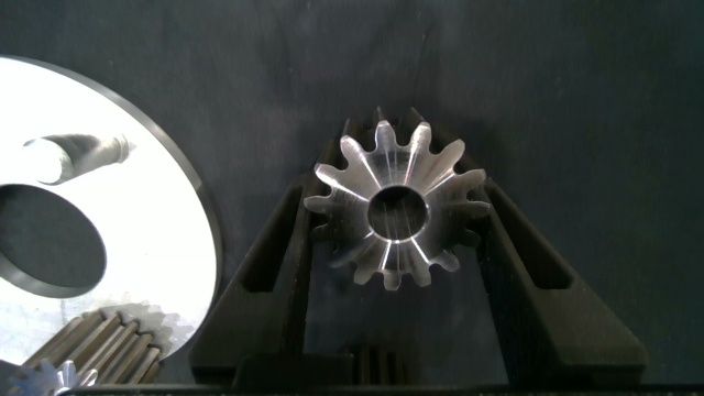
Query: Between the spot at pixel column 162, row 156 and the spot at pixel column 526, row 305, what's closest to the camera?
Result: spot at pixel column 526, row 305
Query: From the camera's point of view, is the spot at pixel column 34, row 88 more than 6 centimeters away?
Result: yes
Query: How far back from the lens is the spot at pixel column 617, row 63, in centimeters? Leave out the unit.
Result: 12
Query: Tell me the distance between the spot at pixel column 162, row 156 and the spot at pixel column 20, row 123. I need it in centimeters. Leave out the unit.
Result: 5
